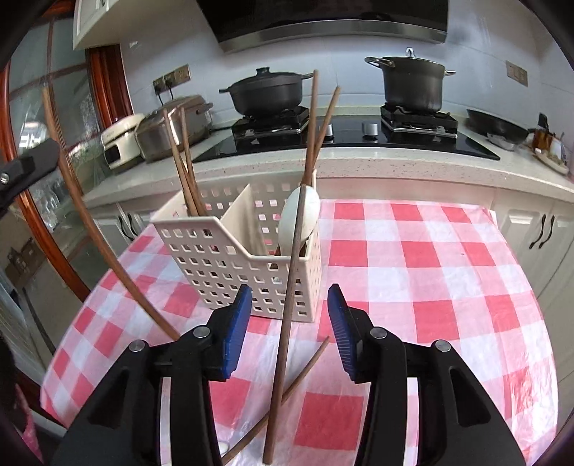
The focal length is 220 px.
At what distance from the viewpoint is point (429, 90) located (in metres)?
0.403

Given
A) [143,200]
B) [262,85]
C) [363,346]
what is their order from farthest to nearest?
1. [143,200]
2. [262,85]
3. [363,346]

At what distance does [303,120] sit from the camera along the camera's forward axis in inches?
23.04

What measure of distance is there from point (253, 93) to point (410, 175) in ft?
1.501

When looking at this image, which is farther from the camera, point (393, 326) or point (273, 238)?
point (273, 238)

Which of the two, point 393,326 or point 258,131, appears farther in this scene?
point 258,131

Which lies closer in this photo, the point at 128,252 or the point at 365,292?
the point at 365,292

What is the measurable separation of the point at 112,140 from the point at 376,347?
3.667ft

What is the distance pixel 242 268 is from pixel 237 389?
12.8 cm

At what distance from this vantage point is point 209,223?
0.537 feet

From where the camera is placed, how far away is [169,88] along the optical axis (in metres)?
0.830

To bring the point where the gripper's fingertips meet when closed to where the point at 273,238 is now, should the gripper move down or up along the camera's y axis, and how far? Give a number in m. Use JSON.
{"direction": "up", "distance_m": 0.035}

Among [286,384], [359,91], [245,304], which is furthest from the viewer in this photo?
[359,91]

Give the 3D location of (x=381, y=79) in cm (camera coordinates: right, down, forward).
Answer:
(38.0, -64.6, 67.5)

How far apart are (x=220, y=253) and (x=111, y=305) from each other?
0.980 feet

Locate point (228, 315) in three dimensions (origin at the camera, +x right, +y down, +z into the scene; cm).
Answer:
(-2.6, 3.4, 8.8)

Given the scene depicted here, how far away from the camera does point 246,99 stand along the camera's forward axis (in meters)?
0.535

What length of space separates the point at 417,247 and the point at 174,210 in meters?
0.330

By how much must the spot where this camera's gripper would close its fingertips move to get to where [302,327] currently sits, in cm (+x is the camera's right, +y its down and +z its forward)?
(1.5, 6.4, 10.3)

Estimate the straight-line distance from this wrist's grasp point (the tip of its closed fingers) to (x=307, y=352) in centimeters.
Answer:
11.5

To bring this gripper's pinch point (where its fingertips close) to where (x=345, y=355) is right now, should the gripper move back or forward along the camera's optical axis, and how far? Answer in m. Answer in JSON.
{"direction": "back", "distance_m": 0.052}

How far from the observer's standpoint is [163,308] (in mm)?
277

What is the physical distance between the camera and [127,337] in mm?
236

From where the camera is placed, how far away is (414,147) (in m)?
0.391

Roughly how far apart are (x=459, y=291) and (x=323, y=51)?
931 mm

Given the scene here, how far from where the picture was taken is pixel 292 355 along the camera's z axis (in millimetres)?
207

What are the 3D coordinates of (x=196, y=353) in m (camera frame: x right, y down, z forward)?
(-0.032, 0.040, 0.064)
